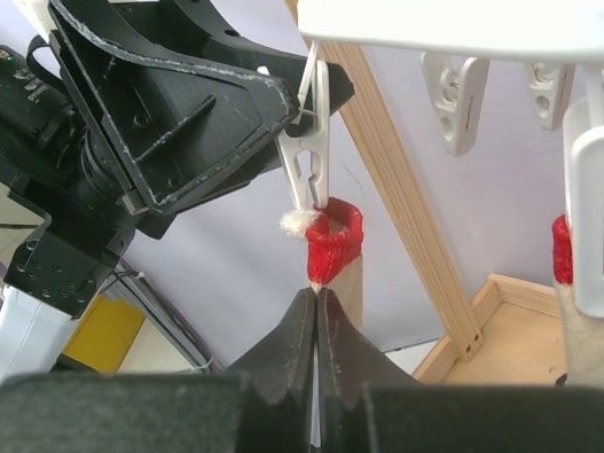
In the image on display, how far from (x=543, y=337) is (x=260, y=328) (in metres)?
0.453

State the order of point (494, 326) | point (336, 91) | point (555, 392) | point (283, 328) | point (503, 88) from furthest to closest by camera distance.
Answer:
point (494, 326), point (503, 88), point (336, 91), point (283, 328), point (555, 392)

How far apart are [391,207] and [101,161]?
1.017 ft

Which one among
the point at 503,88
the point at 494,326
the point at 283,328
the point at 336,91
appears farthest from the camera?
the point at 494,326

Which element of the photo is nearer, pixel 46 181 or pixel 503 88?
pixel 46 181

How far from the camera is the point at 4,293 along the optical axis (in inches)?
11.95

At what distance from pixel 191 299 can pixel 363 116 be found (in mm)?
477

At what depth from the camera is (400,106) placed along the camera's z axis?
1.753 ft

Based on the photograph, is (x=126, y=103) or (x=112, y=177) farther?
(x=112, y=177)

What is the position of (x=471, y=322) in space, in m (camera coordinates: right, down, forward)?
(0.236, 0.133, 0.596)

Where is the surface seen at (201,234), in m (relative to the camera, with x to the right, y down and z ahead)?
(-0.153, 0.013, 0.680)

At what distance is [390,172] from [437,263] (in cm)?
14.1

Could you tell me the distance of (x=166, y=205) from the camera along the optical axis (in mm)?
177

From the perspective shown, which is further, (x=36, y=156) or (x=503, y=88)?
(x=503, y=88)

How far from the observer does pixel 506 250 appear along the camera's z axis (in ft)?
2.084

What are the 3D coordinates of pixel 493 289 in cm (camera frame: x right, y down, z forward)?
(28.8, 9.5, 64.6)

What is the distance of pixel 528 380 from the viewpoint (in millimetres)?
545

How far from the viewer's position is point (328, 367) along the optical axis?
0.273 ft

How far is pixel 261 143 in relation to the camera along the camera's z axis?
15.4 cm

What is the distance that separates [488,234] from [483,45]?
0.583 metres

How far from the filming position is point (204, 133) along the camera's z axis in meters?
0.168

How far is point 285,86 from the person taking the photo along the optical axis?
143 millimetres

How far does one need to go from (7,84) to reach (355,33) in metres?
0.197
